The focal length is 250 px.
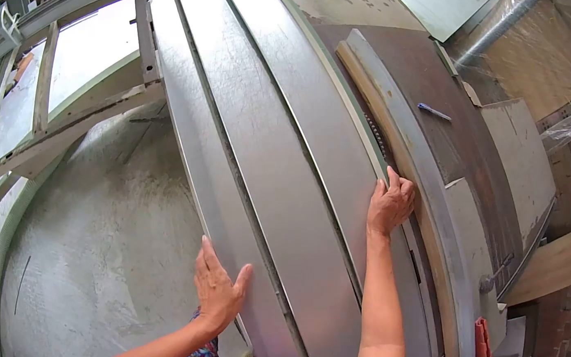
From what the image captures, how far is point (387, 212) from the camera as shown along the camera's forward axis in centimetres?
44.4

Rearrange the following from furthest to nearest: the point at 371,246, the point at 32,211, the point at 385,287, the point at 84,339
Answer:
the point at 32,211 > the point at 84,339 > the point at 371,246 > the point at 385,287

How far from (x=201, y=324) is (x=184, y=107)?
0.401 m

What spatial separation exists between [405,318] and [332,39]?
2.286 ft

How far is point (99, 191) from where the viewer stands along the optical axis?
107.0cm

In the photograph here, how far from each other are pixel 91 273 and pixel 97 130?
794 mm

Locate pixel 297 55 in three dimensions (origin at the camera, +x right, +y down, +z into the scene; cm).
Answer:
(3.6, -29.8, 56.2)

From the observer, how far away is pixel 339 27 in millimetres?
615

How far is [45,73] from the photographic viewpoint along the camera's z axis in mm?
429

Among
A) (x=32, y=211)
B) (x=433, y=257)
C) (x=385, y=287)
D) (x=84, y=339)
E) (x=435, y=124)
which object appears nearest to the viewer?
(x=385, y=287)

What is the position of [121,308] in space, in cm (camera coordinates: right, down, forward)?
(-79.1, 63.0, 92.4)

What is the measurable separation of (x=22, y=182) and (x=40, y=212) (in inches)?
7.98

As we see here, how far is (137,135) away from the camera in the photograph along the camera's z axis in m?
1.198

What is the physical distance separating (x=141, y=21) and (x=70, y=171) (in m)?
1.031

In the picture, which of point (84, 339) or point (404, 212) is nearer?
point (404, 212)

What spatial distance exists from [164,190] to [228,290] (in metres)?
0.969

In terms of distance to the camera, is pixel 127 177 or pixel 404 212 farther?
pixel 127 177

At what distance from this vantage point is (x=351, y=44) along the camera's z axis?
0.547 meters

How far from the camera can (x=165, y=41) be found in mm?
502

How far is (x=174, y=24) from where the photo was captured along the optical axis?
0.522 meters

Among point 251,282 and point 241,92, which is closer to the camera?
point 251,282

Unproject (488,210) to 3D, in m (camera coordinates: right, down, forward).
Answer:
(0.649, 0.081, 0.605)

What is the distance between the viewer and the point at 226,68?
51.2 centimetres
